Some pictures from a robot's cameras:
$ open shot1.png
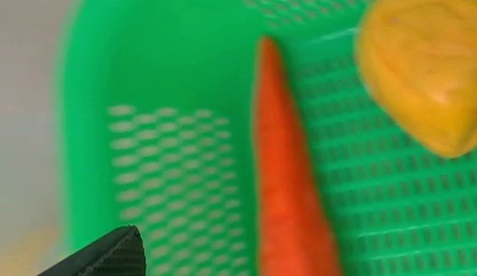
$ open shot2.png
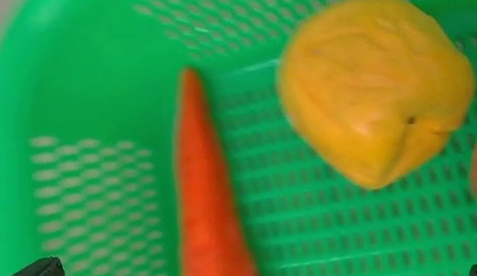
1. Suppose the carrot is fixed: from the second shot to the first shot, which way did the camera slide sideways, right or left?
left
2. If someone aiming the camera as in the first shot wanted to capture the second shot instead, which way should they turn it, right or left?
right
